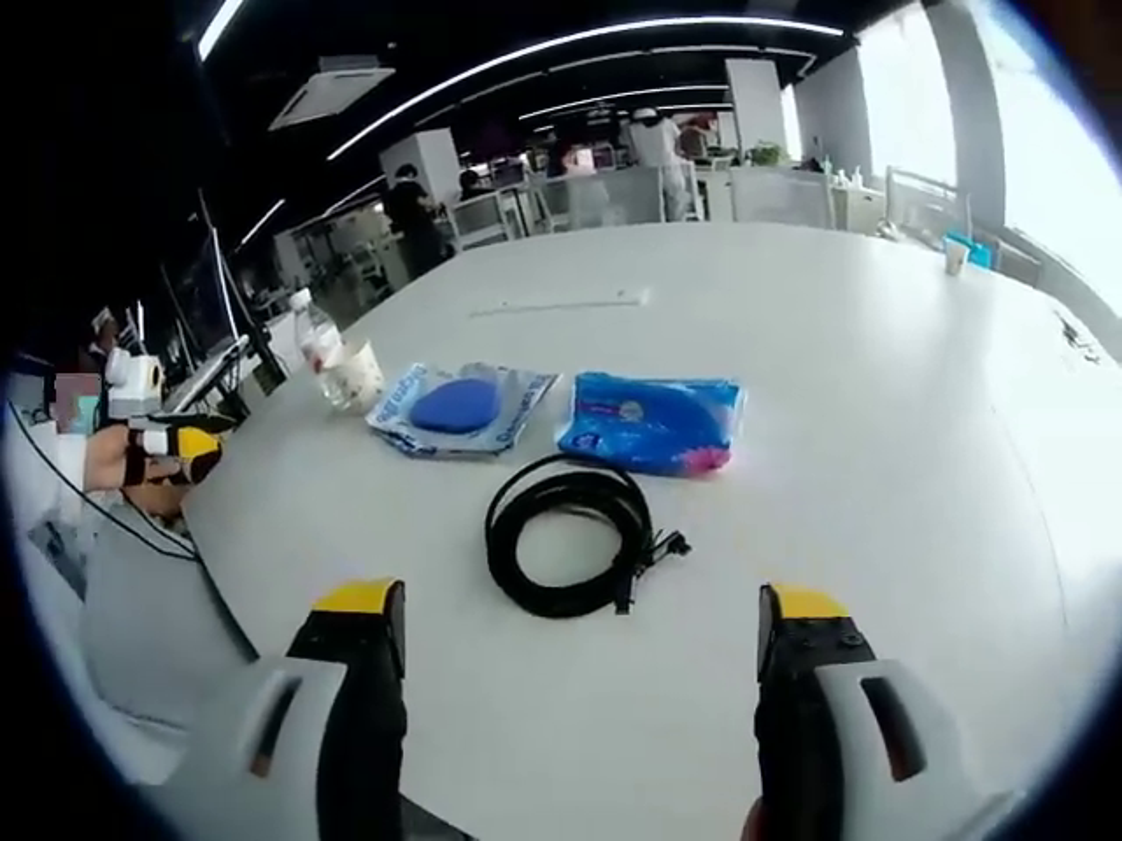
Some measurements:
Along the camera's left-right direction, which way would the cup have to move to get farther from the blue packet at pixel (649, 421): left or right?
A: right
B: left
B

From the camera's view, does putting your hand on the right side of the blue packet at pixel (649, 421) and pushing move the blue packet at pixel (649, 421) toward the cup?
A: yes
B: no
A

